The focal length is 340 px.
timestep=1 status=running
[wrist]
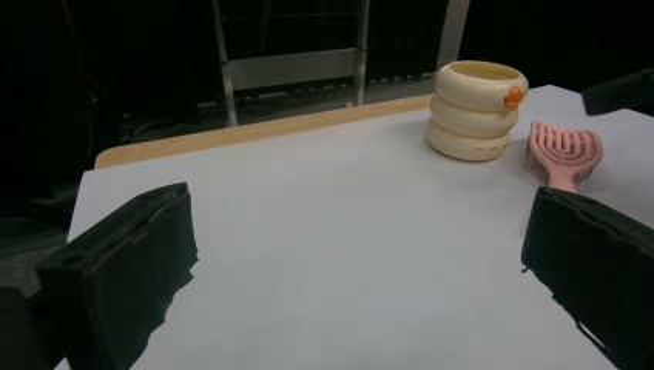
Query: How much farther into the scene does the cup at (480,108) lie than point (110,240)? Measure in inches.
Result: 11.9 inches.
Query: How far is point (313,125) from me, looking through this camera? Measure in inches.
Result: 20.9 inches.
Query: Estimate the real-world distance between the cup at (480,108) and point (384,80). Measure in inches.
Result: 91.7 inches.
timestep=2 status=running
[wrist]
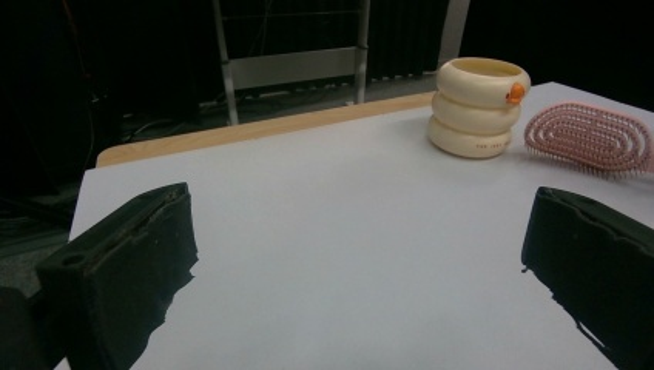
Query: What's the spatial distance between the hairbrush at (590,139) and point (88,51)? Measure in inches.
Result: 77.4 inches.
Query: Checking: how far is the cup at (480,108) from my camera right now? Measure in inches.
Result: 14.5 inches.
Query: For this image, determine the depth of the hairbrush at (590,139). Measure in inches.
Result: 14.3 inches.
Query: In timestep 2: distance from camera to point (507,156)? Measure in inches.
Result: 16.3 inches.
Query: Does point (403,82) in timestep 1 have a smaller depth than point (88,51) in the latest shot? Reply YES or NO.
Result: NO.
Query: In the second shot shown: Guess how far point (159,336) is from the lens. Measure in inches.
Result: 8.4 inches.
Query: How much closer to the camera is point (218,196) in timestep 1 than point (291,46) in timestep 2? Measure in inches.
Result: 63.5 inches.
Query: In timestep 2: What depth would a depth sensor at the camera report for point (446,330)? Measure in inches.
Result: 8.7 inches.
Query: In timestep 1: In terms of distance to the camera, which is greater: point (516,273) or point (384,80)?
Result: Point (384,80).
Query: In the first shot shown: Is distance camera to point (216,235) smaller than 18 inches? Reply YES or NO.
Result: YES.
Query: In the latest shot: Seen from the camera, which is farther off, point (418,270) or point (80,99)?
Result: Point (80,99).
